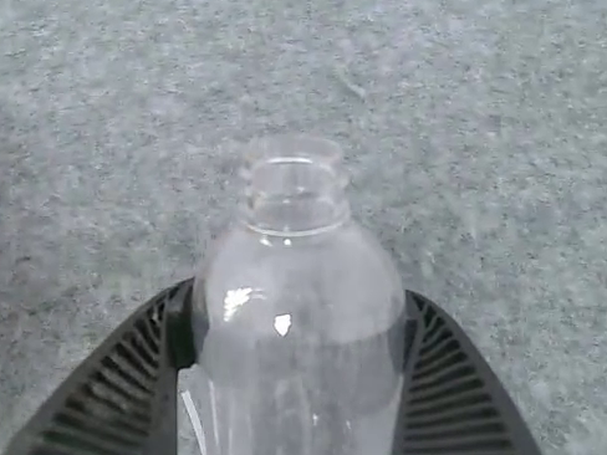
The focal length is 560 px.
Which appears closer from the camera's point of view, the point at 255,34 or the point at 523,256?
the point at 523,256

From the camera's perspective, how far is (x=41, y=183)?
0.887 ft

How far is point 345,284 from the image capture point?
0.12 meters

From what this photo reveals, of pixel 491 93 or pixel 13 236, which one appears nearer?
pixel 13 236

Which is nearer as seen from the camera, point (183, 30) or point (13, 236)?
point (13, 236)

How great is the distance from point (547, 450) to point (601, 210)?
12.4cm

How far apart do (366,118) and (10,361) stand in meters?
0.20

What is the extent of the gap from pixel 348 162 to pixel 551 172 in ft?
0.35

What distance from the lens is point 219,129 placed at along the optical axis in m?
0.29

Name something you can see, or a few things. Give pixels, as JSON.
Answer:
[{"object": "uncapped clear bottle", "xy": [294, 238]}]

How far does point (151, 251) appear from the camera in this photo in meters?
0.26

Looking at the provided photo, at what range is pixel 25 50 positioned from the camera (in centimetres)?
31.3

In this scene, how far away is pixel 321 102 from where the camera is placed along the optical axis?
1.003 feet

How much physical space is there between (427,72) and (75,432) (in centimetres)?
28.6

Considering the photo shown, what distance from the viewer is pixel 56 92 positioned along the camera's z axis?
0.30m

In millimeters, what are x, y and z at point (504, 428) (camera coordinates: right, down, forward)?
(31, 31, 89)

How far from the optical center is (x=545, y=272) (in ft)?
0.87

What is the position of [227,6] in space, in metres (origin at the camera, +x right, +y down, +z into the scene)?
(-0.047, -0.135, 0.339)
